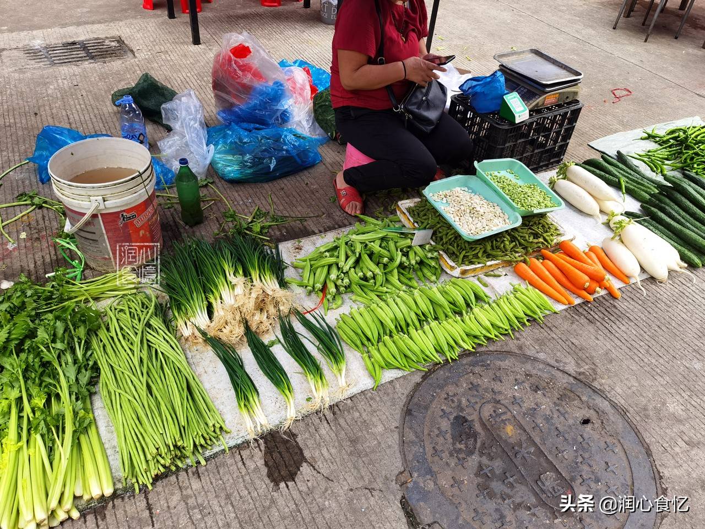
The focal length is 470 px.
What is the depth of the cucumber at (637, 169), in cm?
392.0
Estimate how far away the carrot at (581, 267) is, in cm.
290.8
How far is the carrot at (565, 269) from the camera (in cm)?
290.0
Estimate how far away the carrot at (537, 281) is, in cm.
289.6
